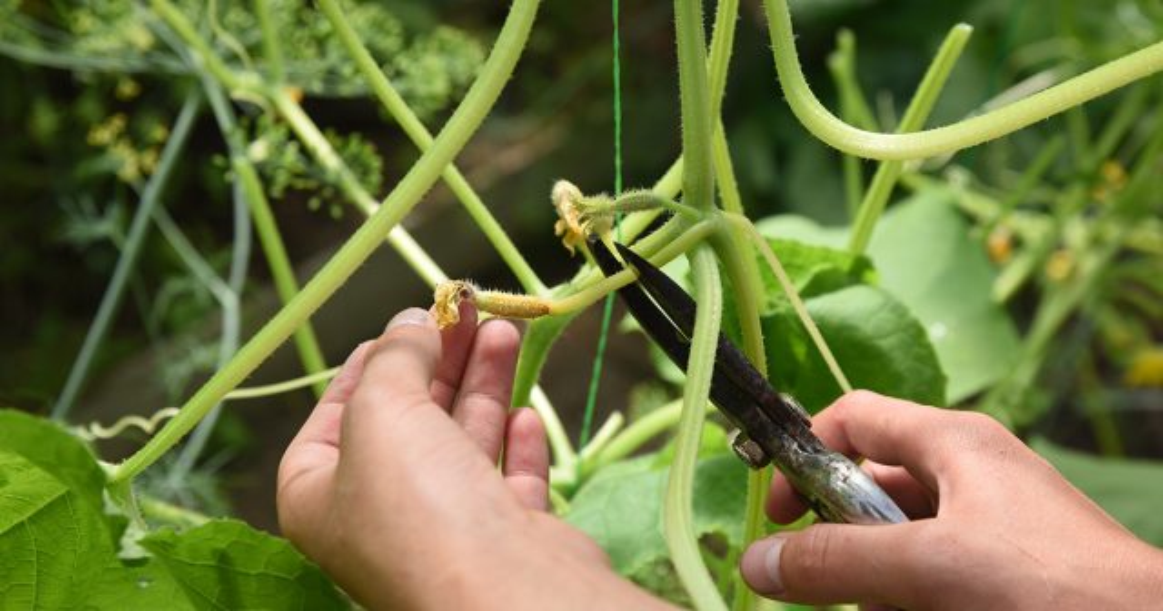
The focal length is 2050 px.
> Can you tell me which is farther away, the pruning shears at (749, 400) or the curled tendril at (126, 424)?
[A] the pruning shears [B] the curled tendril
B
